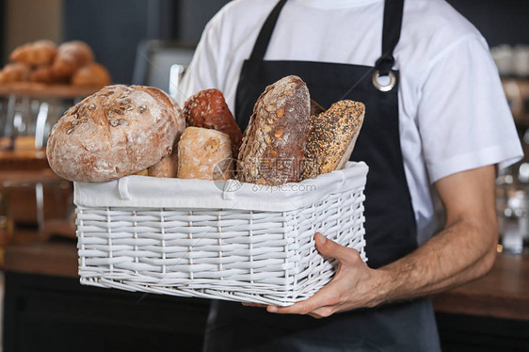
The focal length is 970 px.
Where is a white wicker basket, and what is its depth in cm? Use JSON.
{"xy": [218, 236], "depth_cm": 139.9}
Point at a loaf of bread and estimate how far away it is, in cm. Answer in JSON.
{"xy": [113, 134], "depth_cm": 141.0}
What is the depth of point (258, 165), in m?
1.40
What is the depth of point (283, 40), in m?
1.94
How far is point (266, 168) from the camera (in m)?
1.39
